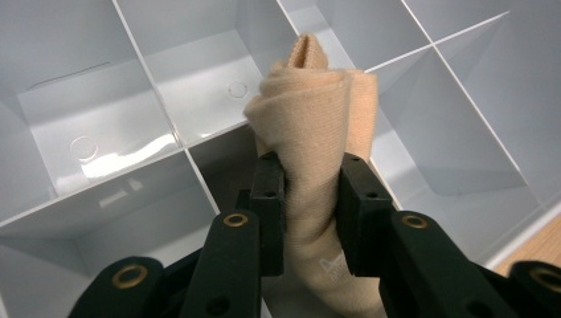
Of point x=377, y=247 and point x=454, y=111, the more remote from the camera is point x=454, y=111.
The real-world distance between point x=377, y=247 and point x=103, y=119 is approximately 0.146 metres.
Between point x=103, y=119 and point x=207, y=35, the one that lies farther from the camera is point x=207, y=35.
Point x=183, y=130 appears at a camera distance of 0.156 metres.
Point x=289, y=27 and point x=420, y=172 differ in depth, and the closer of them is point x=289, y=27.
